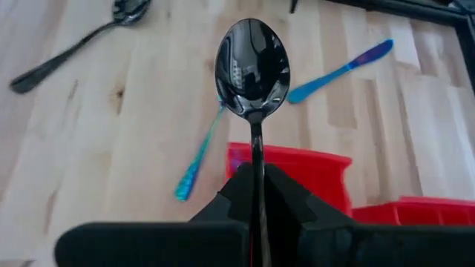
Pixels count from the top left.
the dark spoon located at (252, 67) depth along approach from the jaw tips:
2.7cm.
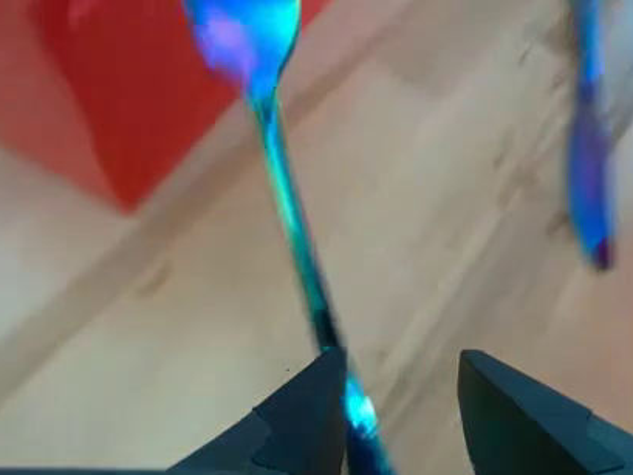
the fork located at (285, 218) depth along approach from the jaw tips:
9.6cm.
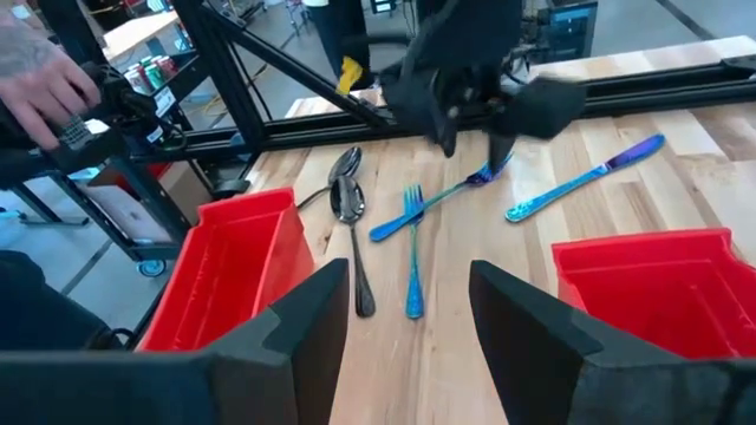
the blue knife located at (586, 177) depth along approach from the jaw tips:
32.2cm.
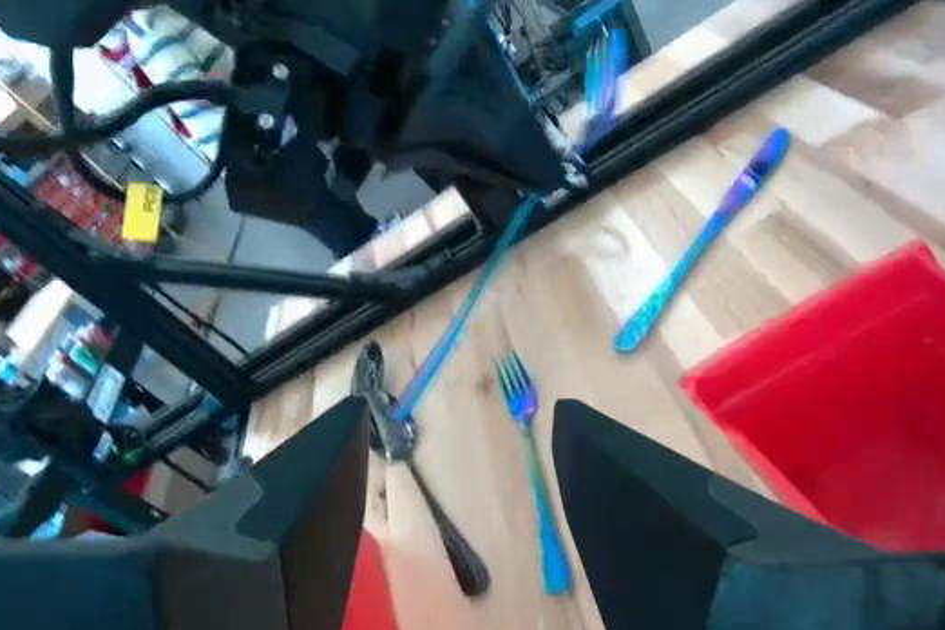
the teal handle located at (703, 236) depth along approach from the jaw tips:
32.6cm.
